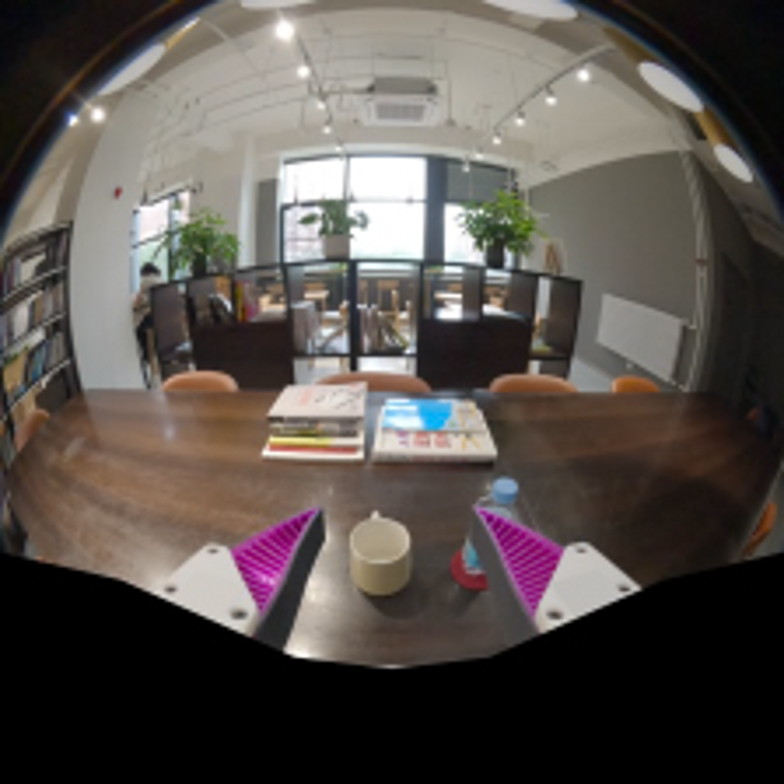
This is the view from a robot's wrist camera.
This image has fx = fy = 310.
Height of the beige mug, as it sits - 9 cm
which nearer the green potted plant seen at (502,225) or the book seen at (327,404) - the book
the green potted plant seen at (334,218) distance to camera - 168 cm
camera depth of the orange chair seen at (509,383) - 108 cm
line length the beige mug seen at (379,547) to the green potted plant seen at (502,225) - 189 cm
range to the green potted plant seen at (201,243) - 151 cm
